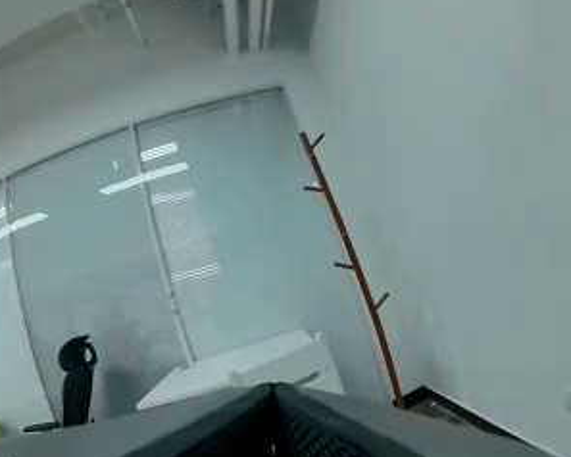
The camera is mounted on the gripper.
Prompt: distance camera the surface at (41, 300)
I need it in feet. Tell me briefly.
Response: I'd estimate 4.9 feet.

Prompt: distance camera the surface at (533, 169)
I need it in feet. Tell me briefly.
Response: I'd estimate 2.3 feet.

Prompt: distance camera the surface at (300, 169)
I need it in feet. Tell me briefly.
Response: I'd estimate 5.9 feet.

Prompt: distance camera the surface at (243, 212)
I need it in feet. Tell me briefly.
Response: I'd estimate 5.6 feet.

Prompt: distance camera the surface at (343, 331)
I need it in feet. Tell me briefly.
Response: I'd estimate 5.4 feet.

Prompt: distance camera the surface at (250, 171)
I need it in feet. Tell me briefly.
Response: I'd estimate 5.8 feet.

Prompt: Guess how far the surface at (181, 66) is from the lens. I need it in feet. Tell me briefly.
Response: Close to 6.0 feet.

